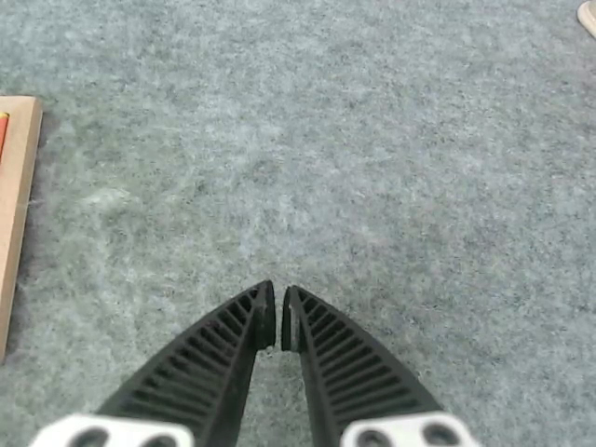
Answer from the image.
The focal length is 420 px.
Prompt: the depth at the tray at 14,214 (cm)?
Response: Estimated at 16.9 centimetres.

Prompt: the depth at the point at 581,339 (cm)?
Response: Estimated at 18.4 centimetres.

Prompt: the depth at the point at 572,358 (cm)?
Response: Estimated at 18.0 centimetres.

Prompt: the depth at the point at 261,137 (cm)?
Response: Estimated at 20.8 centimetres.

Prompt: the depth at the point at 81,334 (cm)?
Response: Estimated at 16.0 centimetres.

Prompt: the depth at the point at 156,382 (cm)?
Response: Estimated at 8.8 centimetres.

